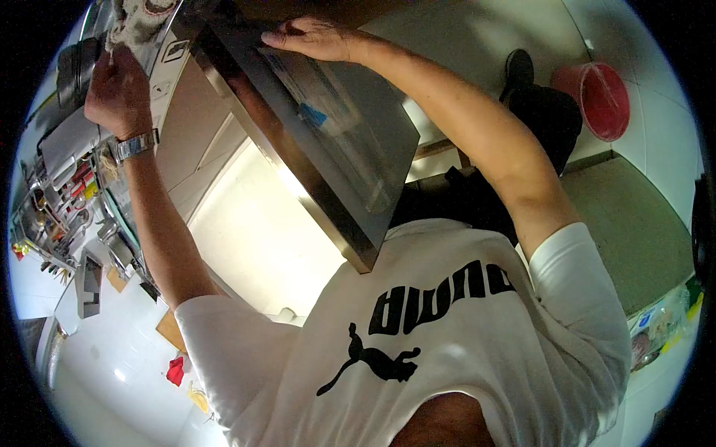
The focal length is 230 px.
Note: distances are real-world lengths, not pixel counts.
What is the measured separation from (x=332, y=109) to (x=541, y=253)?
1.032 feet

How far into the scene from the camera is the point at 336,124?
298 mm

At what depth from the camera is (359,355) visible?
8.41 inches

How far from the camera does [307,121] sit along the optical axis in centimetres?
26.9

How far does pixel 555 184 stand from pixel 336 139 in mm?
273

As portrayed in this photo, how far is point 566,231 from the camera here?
13.6 centimetres

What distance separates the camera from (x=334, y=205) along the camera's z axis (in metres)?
0.28

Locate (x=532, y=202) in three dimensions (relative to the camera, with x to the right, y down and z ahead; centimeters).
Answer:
(16.4, -2.8, 17.2)

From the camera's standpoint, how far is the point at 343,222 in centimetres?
28.3

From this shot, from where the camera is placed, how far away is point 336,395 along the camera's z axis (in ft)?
0.61

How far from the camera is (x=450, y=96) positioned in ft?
0.62

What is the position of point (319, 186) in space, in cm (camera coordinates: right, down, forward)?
(-4.9, -5.4, 26.8)

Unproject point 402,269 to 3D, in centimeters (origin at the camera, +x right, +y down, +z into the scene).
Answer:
(5.8, 5.2, 31.0)

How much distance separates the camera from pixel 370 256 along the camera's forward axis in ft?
1.01

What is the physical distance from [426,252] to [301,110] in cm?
26.6
